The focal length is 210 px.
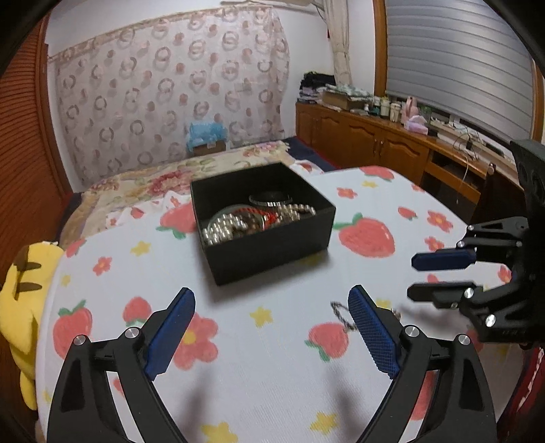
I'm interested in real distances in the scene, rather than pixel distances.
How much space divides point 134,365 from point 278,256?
0.540 feet

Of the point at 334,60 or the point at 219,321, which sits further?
the point at 334,60

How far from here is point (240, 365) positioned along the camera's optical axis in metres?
0.139

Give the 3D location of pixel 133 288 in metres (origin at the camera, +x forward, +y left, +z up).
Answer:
(0.189, 0.154, -0.063)

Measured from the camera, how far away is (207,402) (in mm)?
113

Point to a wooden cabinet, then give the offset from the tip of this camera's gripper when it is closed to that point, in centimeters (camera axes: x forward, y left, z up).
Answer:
(374, 143), offset (116.4, -74.3, 67.5)

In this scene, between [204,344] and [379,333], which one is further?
[204,344]

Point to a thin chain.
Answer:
(342, 316)

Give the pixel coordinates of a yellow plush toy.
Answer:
[20, 290]

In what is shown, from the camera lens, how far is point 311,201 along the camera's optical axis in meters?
0.233

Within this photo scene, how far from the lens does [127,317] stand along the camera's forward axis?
0.532ft

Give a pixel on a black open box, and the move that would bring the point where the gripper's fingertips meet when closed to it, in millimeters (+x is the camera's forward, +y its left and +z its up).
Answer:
(262,222), offset (102, 11, 46)

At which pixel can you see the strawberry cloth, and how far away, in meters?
[272, 375], 0.132 meters

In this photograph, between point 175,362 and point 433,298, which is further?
point 175,362

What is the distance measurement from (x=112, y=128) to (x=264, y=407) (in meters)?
2.180

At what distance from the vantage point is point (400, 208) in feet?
0.969

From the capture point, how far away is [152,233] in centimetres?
25.9

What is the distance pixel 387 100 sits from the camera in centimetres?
133.3

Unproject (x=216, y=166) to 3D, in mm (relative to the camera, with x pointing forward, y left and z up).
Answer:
(1134, 322, 378)

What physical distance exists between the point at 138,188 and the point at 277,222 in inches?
43.26

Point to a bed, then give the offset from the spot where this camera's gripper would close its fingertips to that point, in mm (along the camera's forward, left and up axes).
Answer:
[153, 178], offset (943, 707, 355)

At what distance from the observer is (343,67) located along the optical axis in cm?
150.8

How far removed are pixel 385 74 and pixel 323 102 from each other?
69.5 centimetres
